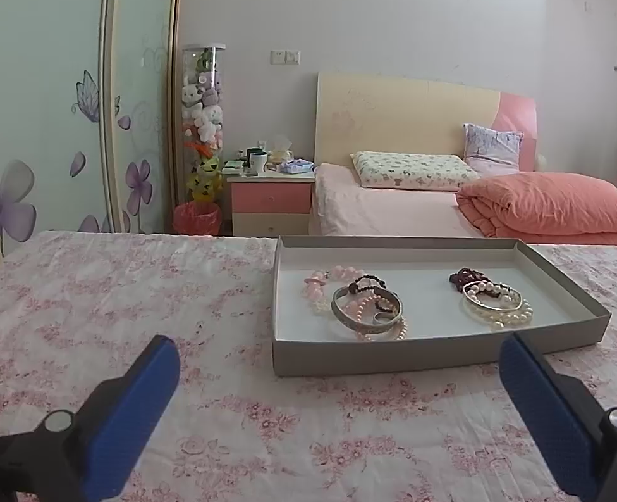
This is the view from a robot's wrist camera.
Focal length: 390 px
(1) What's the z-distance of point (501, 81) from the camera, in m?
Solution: About 2.196 meters
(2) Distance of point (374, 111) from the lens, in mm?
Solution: About 2199 millimeters
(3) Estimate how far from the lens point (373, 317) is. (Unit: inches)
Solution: About 14.4 inches
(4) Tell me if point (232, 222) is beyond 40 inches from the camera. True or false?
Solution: True
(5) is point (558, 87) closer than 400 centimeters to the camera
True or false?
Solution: True
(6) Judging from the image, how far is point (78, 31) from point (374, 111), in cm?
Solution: About 169.0 centimeters
